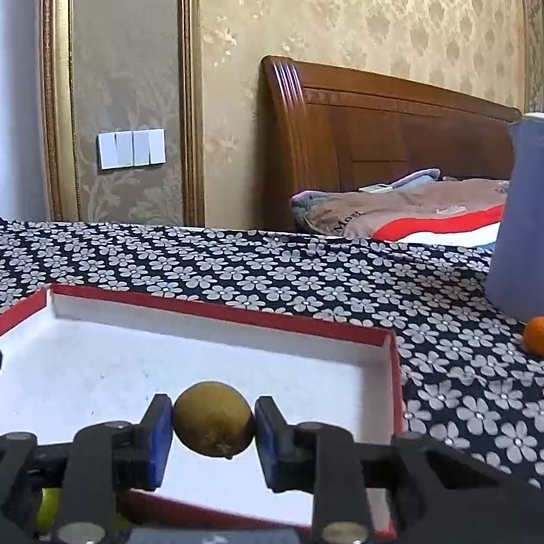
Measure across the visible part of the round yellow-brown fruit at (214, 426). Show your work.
Physical span ~ 2.4 cm
Endpoints: (214, 381), (214, 458)
Span in the image = 458 - 381 = 77 px
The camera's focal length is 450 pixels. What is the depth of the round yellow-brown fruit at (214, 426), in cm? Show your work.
Depth = focal length * physical span / span in the image = 450 * 2.4 / 77 = 14.0 cm
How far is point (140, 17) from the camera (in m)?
0.976
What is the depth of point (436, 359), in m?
0.362
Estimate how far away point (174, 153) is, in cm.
115.7
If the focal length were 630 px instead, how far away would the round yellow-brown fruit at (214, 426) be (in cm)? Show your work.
Depth = focal length * physical span / span in the image = 630 * 2.4 / 77 = 19.6 cm
